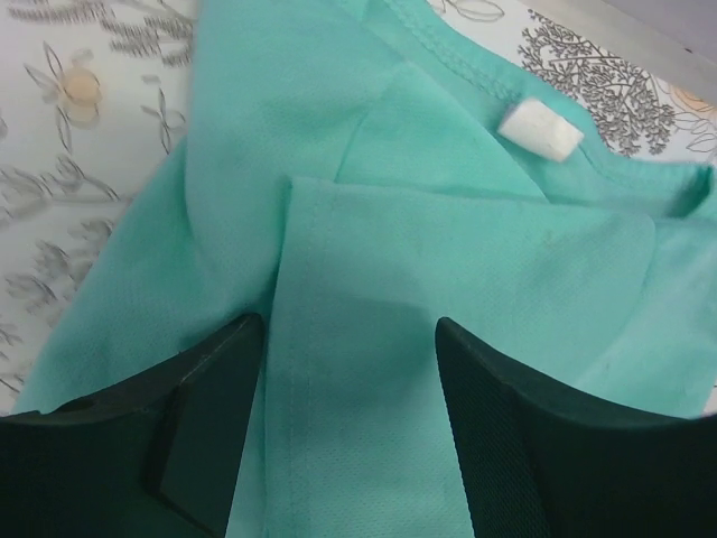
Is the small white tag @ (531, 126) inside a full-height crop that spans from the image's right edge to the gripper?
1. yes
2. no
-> 1.
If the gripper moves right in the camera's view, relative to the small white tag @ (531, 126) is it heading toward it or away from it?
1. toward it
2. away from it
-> 1.
